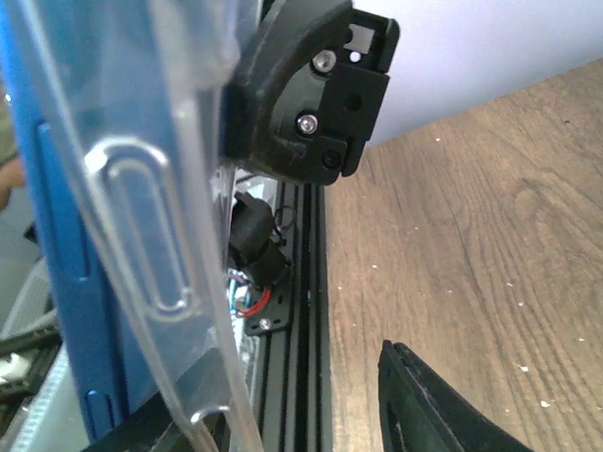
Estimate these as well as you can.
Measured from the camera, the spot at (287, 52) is 0.092 m away.
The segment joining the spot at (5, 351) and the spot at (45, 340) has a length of 0.108 m.
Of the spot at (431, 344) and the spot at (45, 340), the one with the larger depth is the spot at (45, 340).
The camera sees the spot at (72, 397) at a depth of 0.625 m.
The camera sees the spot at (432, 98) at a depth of 0.709 m.
